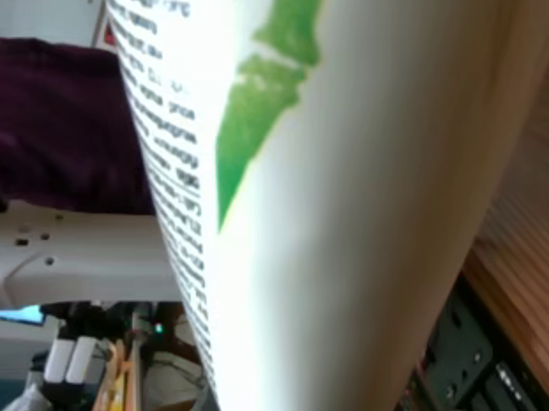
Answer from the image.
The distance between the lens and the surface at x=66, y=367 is 1.79 meters.
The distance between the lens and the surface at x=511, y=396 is 0.40 meters.
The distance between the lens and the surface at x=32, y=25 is 3.38 meters.
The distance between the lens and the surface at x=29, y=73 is 1.32 meters.
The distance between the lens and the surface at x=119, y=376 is 1.79 meters.
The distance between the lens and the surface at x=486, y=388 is 0.42 meters.
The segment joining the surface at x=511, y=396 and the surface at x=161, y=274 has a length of 0.26 meters.
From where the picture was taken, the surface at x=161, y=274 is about 0.39 meters away.
